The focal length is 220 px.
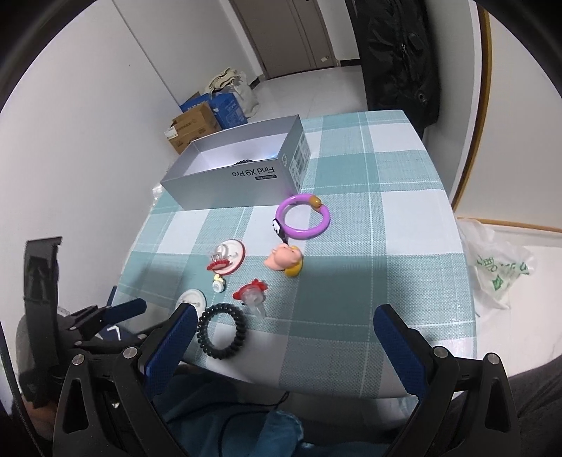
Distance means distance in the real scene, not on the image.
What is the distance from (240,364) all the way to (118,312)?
14.5cm

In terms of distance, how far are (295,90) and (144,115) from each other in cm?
126.9

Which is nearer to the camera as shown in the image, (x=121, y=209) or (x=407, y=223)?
(x=407, y=223)

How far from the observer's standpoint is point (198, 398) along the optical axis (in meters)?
0.268

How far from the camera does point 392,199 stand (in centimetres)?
19.4

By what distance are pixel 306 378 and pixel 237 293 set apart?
0.089 metres

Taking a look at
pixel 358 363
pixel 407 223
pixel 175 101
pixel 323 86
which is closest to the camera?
pixel 358 363

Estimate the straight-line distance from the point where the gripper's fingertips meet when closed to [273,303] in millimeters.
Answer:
52

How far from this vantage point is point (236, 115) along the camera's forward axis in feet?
4.080

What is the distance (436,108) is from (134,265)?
0.685 m

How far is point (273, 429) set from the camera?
0.208 metres

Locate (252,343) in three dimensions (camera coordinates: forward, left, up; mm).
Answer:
(163, 28, -82)

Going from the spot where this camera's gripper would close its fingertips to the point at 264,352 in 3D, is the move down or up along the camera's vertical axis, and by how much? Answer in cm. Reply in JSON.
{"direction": "down", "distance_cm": 5.0}

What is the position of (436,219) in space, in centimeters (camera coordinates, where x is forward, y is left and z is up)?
(16.6, -14.0, 2.2)

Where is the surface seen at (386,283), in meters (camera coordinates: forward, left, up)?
(0.155, -0.079, -0.032)

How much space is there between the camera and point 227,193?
24.2 centimetres

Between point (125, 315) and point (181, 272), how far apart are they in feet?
0.287

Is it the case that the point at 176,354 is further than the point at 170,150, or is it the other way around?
the point at 170,150

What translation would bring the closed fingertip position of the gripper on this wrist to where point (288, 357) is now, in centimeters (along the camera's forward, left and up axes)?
(2.0, 0.0, -5.0)

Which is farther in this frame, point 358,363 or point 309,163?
point 309,163

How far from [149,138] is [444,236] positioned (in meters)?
1.327

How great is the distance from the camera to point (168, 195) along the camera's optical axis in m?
0.343

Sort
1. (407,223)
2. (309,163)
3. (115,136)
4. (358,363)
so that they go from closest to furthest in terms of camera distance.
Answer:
(358,363), (407,223), (309,163), (115,136)

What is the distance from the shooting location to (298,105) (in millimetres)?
1323

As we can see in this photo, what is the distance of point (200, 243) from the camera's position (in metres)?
0.249

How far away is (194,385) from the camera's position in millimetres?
300

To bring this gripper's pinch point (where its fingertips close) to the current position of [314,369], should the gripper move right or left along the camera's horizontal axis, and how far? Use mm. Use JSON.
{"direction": "right", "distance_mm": 19}
